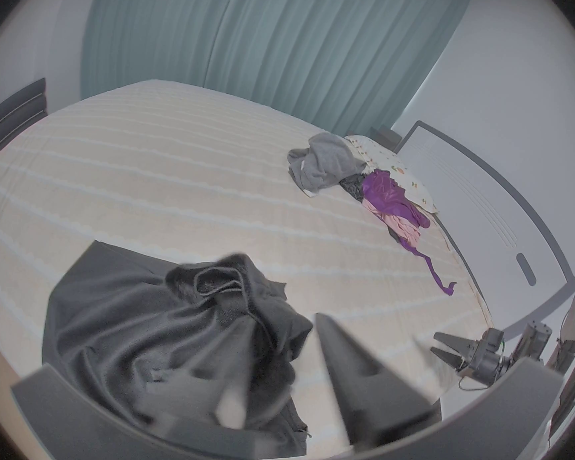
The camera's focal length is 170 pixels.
depth at the surface at (262,178) - 39 cm
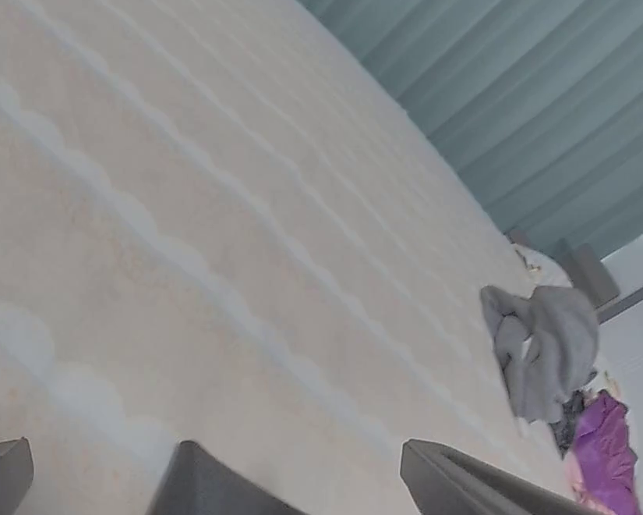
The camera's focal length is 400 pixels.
depth at the surface at (512,377) - 44 cm
